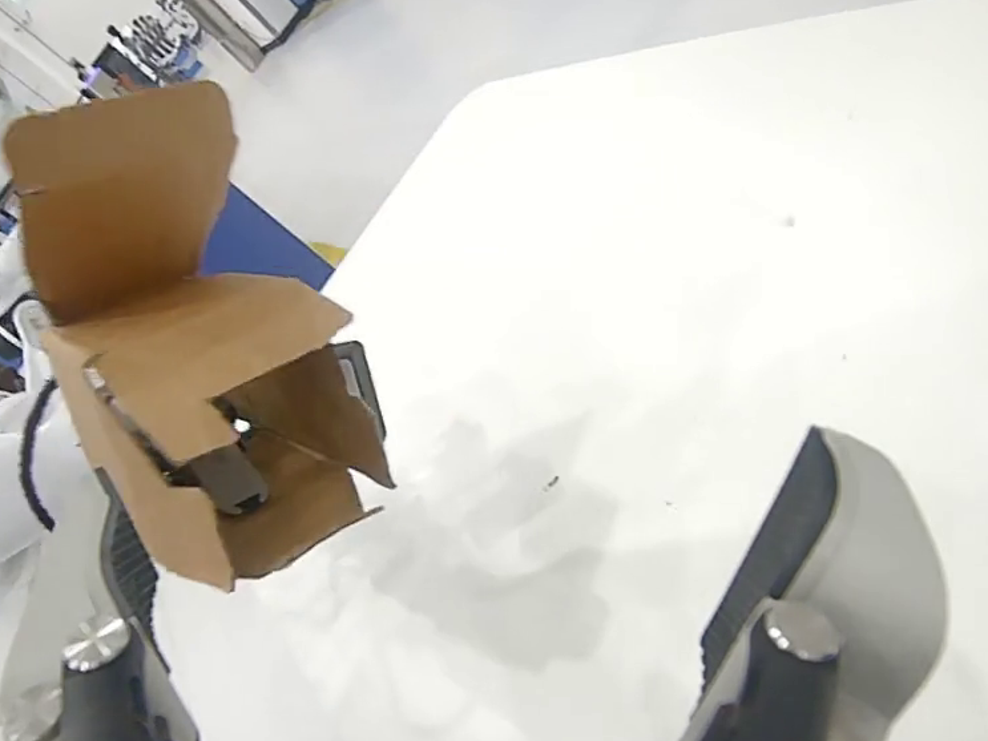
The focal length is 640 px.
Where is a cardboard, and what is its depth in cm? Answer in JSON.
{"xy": [119, 184], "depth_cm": 20.6}
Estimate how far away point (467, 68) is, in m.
2.717
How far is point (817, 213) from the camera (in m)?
0.369
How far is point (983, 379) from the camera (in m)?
0.269
